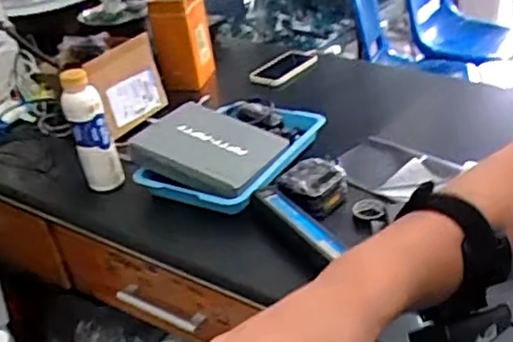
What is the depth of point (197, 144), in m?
1.052
